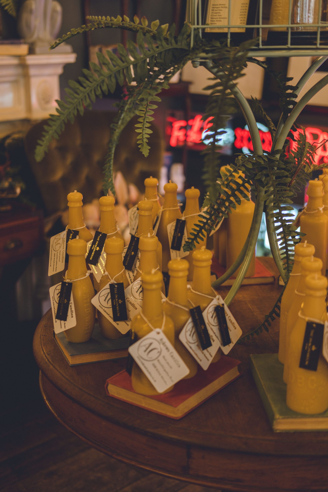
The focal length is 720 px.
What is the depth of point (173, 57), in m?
1.04
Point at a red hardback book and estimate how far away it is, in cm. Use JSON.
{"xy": [180, 390], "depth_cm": 104.3}
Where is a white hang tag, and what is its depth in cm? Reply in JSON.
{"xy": [159, 360], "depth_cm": 100.1}
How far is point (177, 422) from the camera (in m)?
1.01
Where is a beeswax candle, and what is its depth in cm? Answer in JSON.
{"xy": [145, 328], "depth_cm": 101.0}
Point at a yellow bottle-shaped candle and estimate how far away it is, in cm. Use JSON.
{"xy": [298, 300], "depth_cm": 103.2}
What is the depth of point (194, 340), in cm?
104.6
